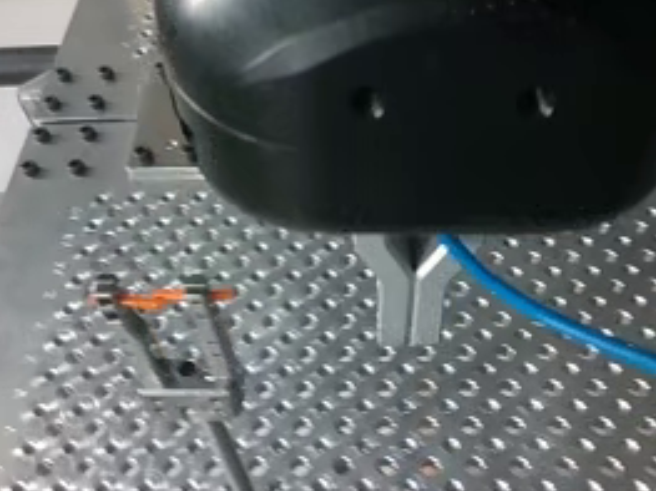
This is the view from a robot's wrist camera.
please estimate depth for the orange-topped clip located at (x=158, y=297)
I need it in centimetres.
21.3 cm
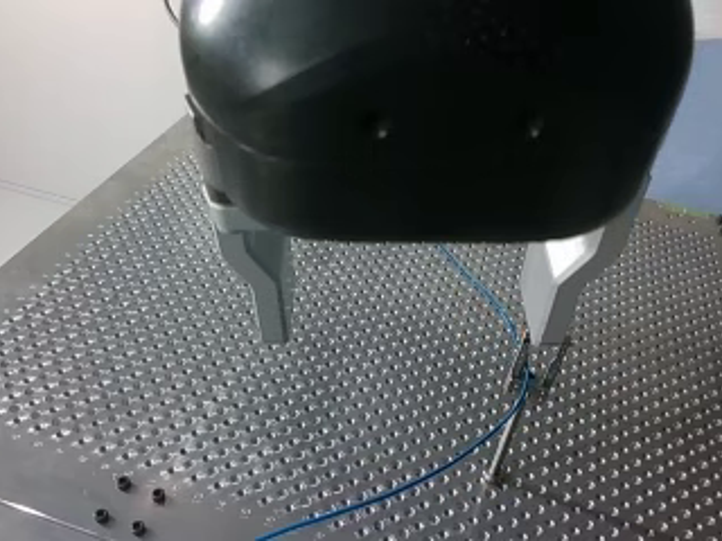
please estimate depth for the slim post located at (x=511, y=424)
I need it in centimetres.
53.8 cm
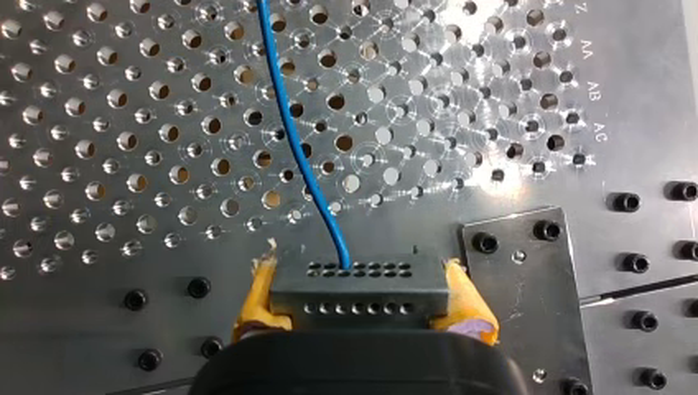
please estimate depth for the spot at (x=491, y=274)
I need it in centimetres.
24.1 cm
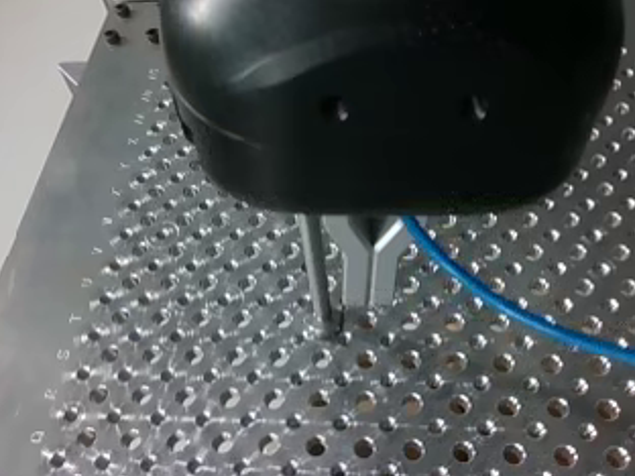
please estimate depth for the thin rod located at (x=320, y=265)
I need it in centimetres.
25.0 cm
